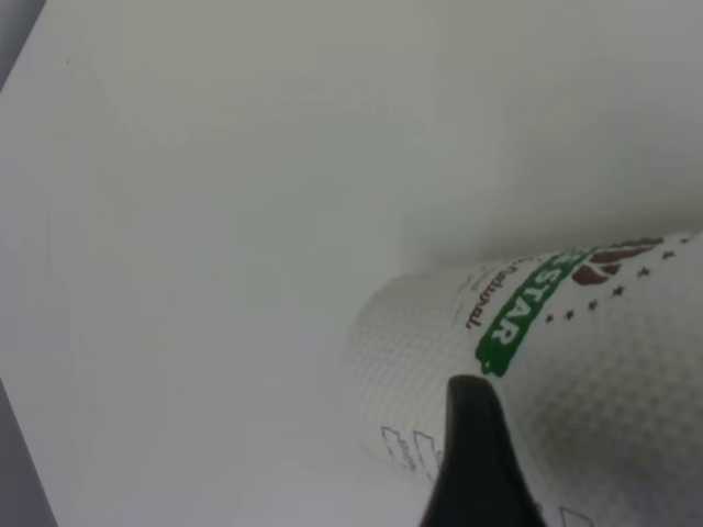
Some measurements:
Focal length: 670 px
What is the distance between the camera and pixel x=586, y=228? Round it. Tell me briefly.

Roughly 20 cm.

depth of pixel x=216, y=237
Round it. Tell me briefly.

Roughly 31 cm.

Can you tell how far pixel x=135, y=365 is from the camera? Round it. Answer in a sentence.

I'd say 39 cm.

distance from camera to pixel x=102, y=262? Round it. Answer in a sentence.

It's 38 cm away.

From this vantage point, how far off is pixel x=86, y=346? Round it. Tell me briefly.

Looks like 42 cm.

